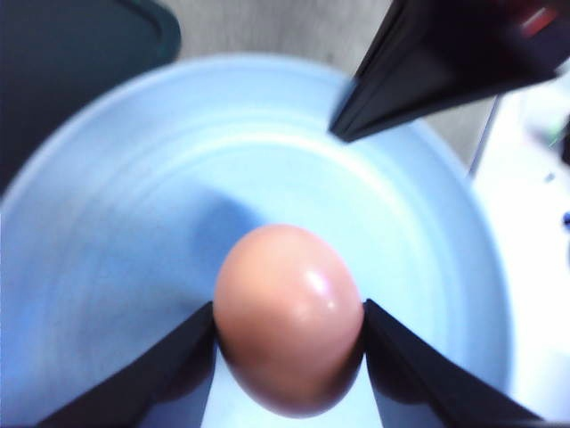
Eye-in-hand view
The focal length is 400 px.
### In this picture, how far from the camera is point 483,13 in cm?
10.8

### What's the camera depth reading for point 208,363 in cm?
10.7

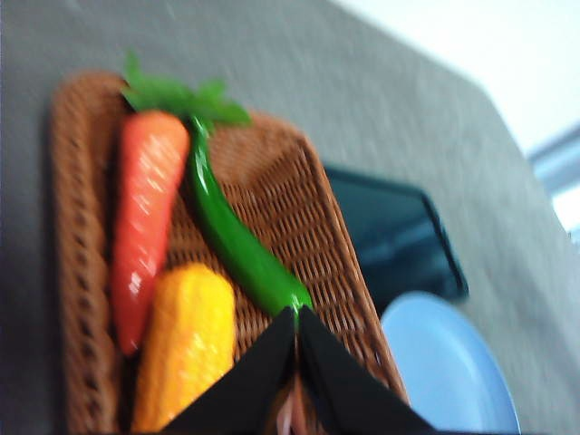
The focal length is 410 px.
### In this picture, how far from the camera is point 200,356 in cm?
20.8

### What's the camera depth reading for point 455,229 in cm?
58.5

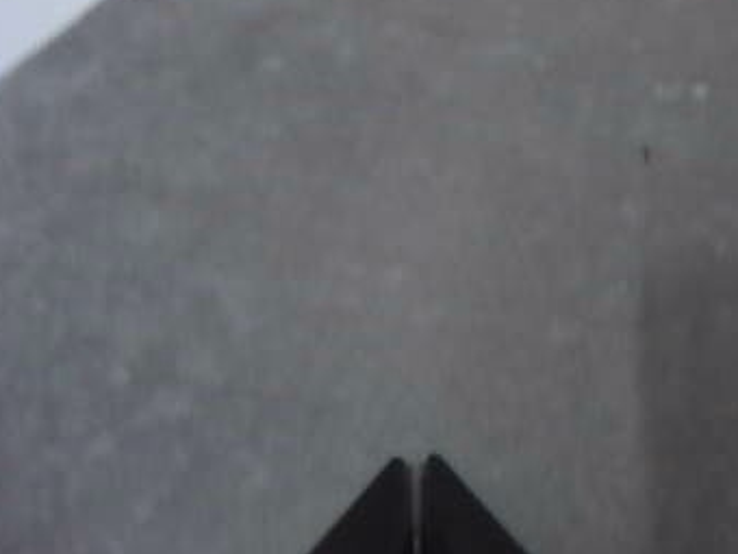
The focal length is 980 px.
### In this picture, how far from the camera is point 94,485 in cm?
30.9

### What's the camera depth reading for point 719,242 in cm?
41.4

